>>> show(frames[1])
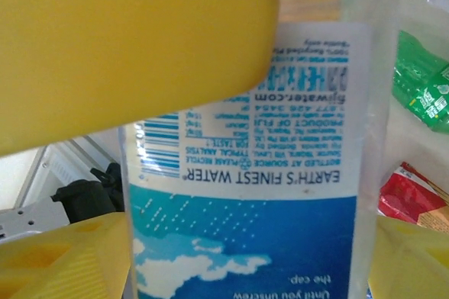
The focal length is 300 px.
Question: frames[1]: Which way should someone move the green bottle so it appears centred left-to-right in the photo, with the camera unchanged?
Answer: Left.

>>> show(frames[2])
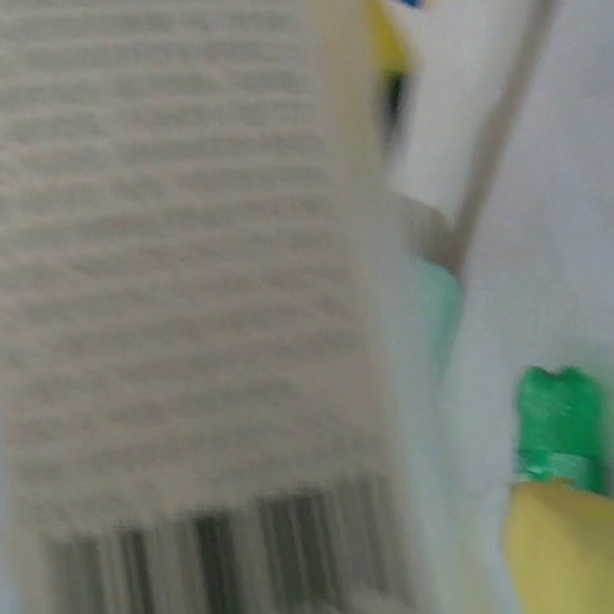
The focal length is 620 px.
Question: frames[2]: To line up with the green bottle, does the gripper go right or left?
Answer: Right.

